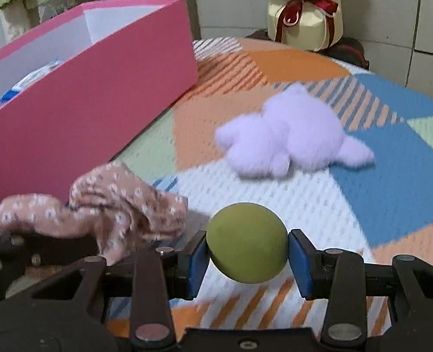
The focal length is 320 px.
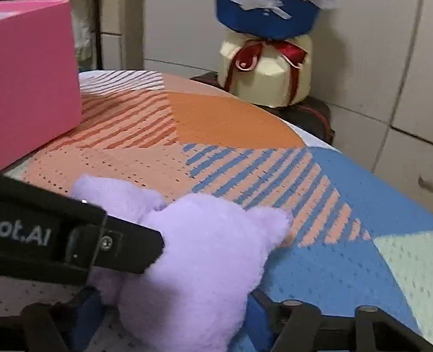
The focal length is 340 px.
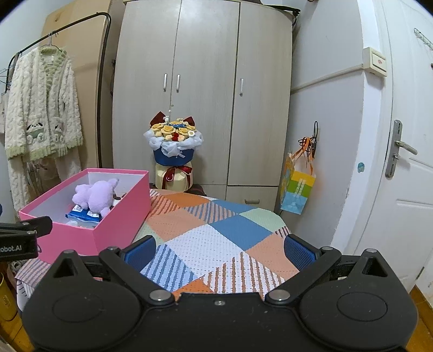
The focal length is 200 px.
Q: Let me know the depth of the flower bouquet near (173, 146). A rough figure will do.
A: About 84 centimetres.
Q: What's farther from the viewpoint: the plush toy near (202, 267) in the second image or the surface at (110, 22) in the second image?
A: The surface at (110, 22) in the second image.
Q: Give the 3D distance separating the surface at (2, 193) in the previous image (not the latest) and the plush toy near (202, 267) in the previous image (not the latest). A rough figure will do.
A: About 8 centimetres.
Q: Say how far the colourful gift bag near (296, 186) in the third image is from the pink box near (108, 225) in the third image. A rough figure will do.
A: About 74 centimetres.
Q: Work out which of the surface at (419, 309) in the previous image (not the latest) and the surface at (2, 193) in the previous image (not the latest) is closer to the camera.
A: The surface at (2, 193) in the previous image (not the latest).
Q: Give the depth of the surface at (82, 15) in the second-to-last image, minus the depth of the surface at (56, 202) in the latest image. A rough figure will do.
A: 72 centimetres.
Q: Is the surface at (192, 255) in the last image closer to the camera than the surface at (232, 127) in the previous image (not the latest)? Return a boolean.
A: False
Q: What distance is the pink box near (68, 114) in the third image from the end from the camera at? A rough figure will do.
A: About 25 centimetres.
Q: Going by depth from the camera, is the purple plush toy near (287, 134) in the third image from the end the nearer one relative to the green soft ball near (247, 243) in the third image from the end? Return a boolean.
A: False
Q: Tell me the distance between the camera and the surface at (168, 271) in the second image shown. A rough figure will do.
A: About 13 centimetres.
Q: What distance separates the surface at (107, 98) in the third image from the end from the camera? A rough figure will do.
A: About 28 centimetres.
